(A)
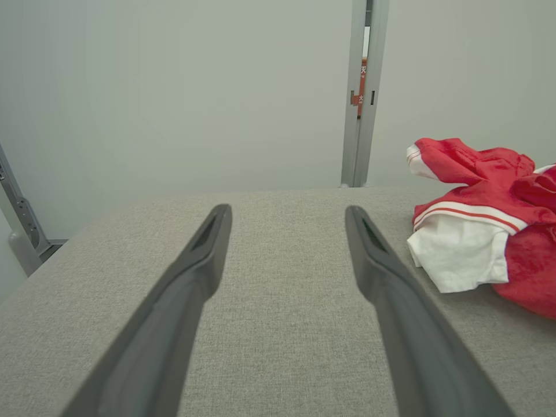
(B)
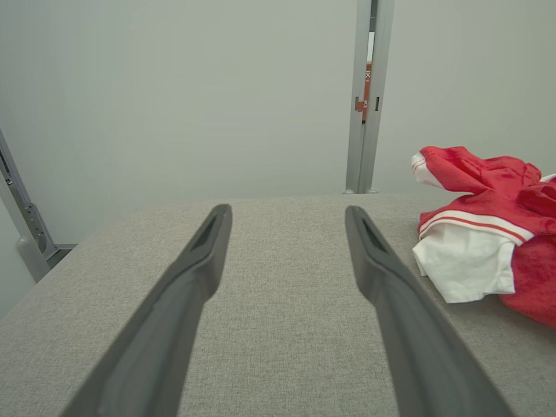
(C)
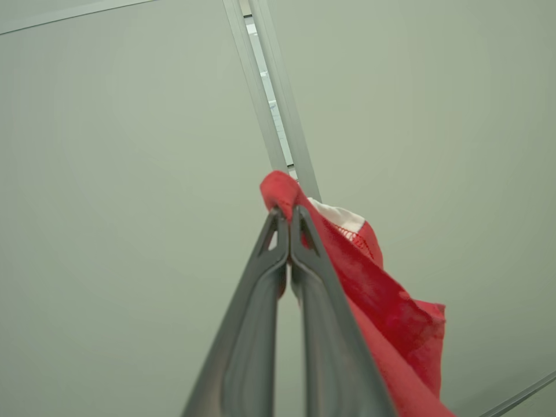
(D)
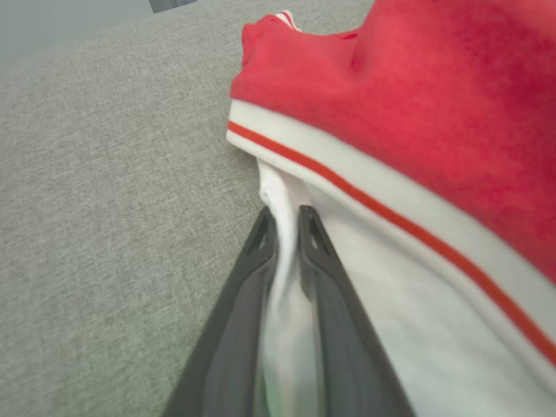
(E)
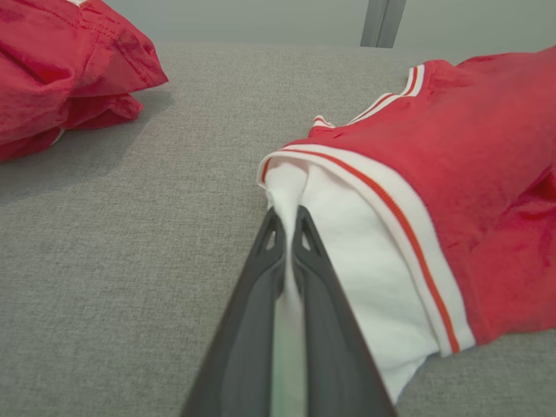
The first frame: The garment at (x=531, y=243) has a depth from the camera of 23 centimetres.
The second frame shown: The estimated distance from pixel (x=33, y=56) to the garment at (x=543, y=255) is 101 centimetres.
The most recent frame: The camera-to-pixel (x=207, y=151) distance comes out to 20 centimetres.
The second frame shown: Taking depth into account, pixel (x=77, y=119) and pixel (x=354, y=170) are 76 centimetres apart.
